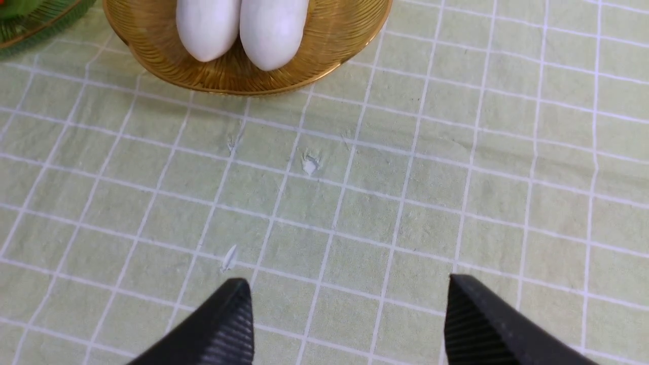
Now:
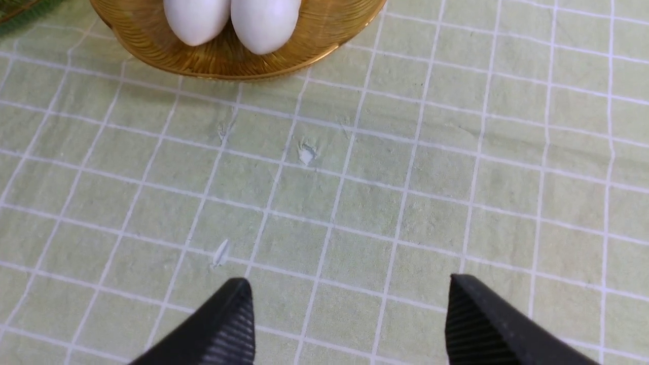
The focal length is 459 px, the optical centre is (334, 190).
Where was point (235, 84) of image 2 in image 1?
[243, 98]
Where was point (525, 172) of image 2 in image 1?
[514, 183]
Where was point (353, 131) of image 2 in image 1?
[354, 143]
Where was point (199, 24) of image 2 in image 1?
[209, 41]
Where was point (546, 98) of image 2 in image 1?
[535, 113]
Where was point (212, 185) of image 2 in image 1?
[221, 193]
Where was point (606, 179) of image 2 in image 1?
[589, 191]
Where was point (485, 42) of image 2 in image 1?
[479, 59]
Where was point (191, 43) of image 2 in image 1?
[202, 59]
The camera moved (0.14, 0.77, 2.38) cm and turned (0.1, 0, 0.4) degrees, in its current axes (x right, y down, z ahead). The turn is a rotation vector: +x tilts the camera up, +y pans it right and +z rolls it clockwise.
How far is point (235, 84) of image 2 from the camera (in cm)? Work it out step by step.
Same point in image 1: (243, 98)
Lens distortion: small
With the camera's turn undone = (243, 98) rotated by (-0.1, 0, -0.4) degrees = (242, 99)
Shift in y = 99 - 84 = 15 px
Pixels from centre = 99 - 190 = -91 px
Depth = (focal length * move down - pixels from centre * move ahead) / shift = (459 * 0.77 - (-91) * 2.38) / 15 = (353.43 - (-216.58)) / 15 = 570.01 / 15 = 38.0 cm
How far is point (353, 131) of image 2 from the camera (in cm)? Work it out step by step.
Same point in image 1: (354, 143)
Lens distortion: small
With the camera's turn undone = (354, 143) rotated by (-0.1, 0, -0.4) degrees = (354, 144)
Shift in y = 144 - 131 = 13 px
Pixels from centre = 144 - 190 = -46 px
Depth = (focal length * move down - pixels from centre * move ahead) / shift = (459 * 0.77 - (-46) * 2.38) / 13 = (353.43 - (-109.48)) / 13 = 462.91 / 13 = 35.6 cm
